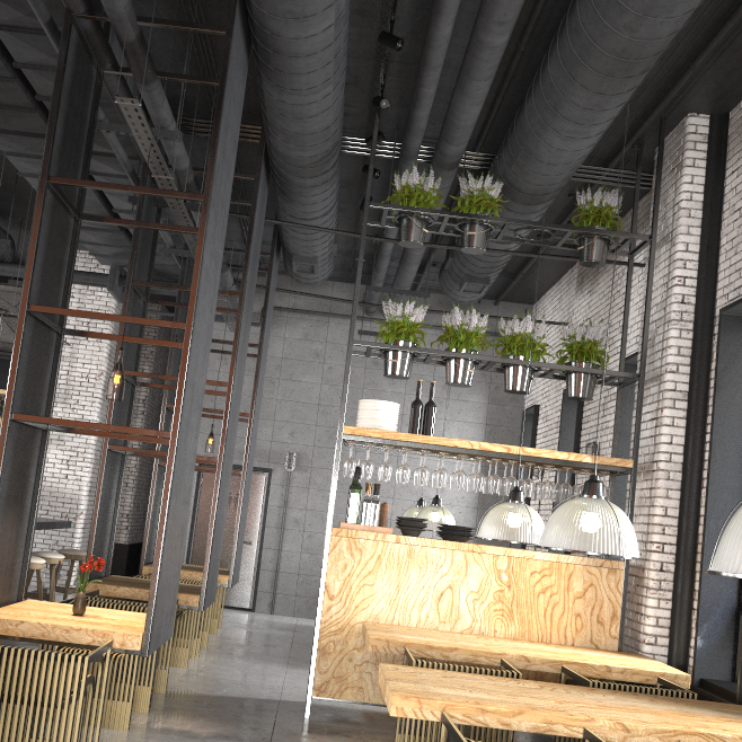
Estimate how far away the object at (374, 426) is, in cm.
805.0
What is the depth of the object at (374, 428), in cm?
804.7
